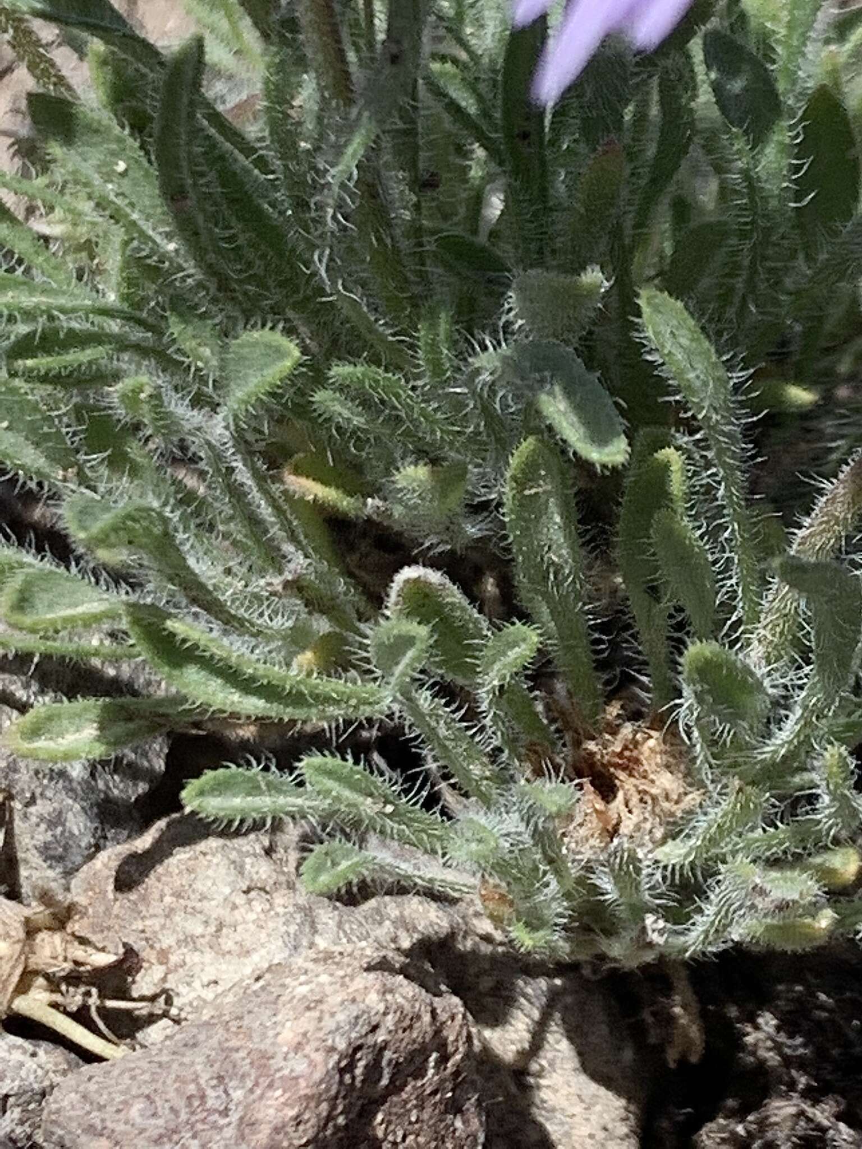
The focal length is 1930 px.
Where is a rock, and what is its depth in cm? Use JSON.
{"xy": [228, 909], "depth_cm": 17.0}
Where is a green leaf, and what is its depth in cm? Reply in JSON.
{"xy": [716, 428], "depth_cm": 15.7}
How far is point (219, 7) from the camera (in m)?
0.204
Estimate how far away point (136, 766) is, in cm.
18.4
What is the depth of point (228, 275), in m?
0.174
